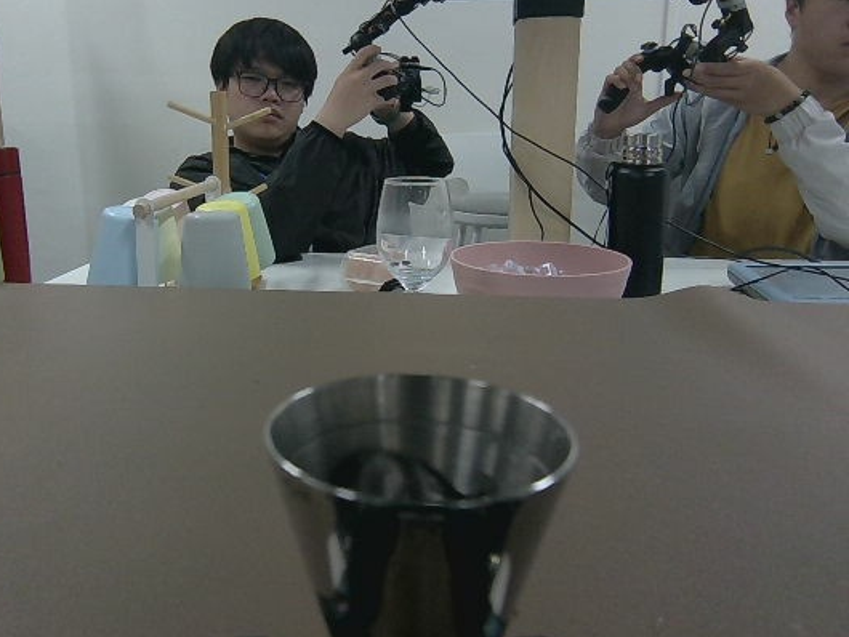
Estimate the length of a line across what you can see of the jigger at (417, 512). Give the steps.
Actual size ≈ 4.8 cm
Opposite edges: (287, 512), (550, 512)
Size in the image = 550 − 287 = 263 px
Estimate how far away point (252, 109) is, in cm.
146.1
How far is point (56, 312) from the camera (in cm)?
61.5
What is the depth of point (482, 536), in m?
0.13
